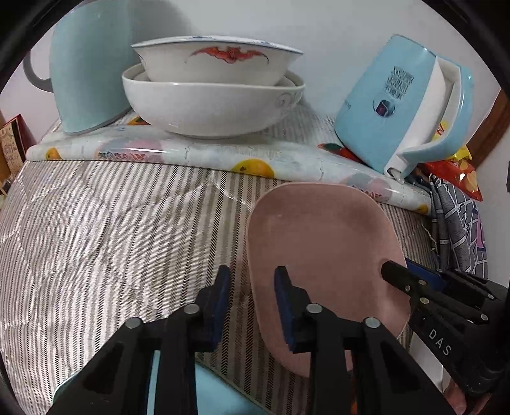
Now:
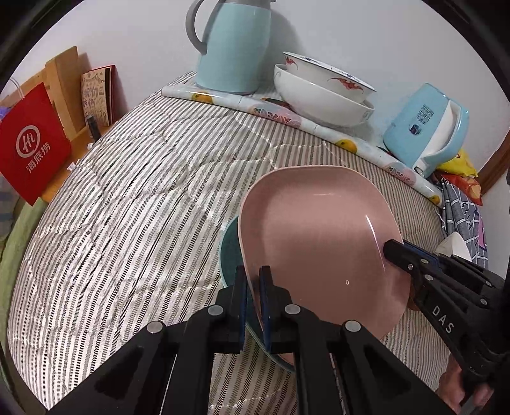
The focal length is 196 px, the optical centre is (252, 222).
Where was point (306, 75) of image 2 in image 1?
[155, 68]
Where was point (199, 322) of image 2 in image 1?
on the gripper
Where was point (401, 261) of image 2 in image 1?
moved
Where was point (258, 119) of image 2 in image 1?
[110, 165]
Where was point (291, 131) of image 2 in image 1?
[154, 170]
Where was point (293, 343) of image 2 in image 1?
on the gripper
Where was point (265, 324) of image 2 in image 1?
on the gripper
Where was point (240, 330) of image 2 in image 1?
on the gripper
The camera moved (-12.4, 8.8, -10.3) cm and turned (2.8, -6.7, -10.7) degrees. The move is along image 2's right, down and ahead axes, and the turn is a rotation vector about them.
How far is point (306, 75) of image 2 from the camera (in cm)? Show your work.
Match in image 1: (155, 68)
Lens distortion: too large to triangulate
Depth ≈ 22.6 cm
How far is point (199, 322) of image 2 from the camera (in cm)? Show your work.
Match in image 1: it moves with the camera, so can't triangulate
Depth ≈ 6.9 cm
